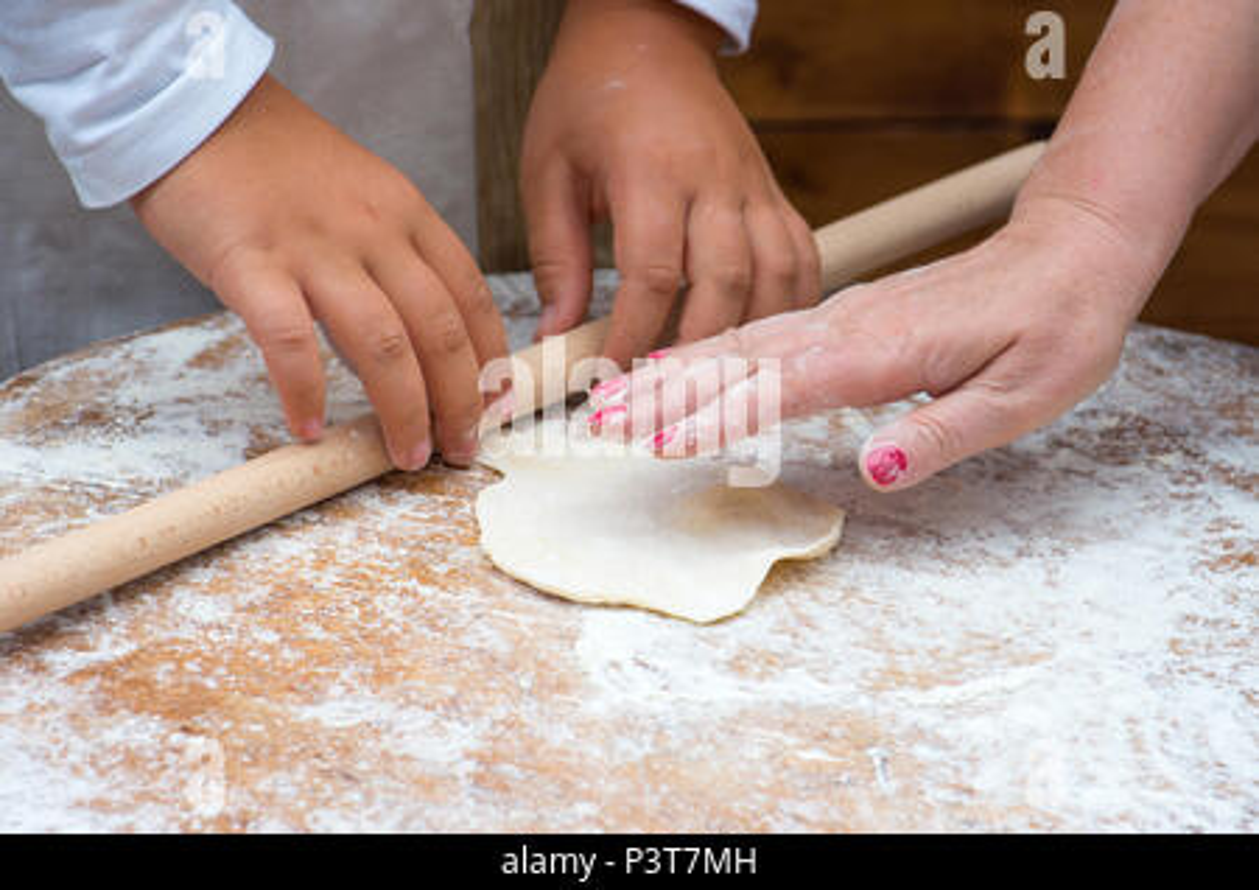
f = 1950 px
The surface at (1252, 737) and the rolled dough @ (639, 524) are 18.6cm apart.
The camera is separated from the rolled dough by 58.6cm.
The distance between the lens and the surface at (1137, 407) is 67.8cm.
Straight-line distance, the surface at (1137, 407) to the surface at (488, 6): 30.3cm.
